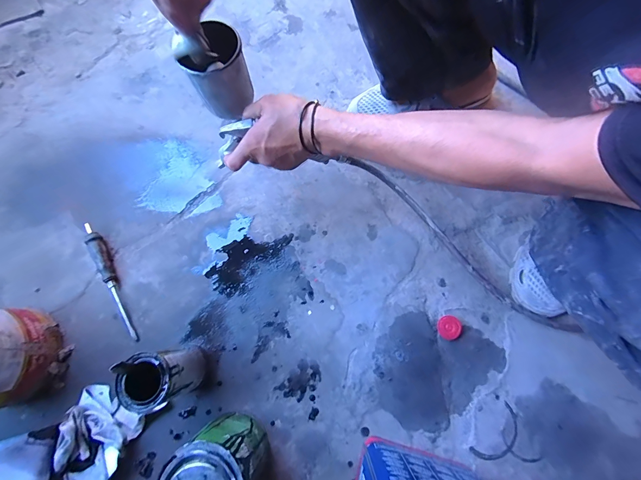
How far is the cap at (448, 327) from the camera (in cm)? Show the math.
Edge pixels: (436, 327), (463, 327)
True size across the view: about 4.4 cm
Size in pixels = 463 - 436 = 27 px
Focal length: about 320 px
Distance from the camera = focal length * true size / size in pixels = 320 * 4.4 / 27 = 52.1 cm
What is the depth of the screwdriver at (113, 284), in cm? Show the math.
Edge pixels: (84, 226), (139, 338)
True size across the view: about 22.5 cm
Size in pixels = sqrt((139 - 84)^2 + (338 - 226)^2) = 125 px
Distance from the camera = focal length * true size / size in pixels = 320 * 22.5 / 125 = 57.6 cm
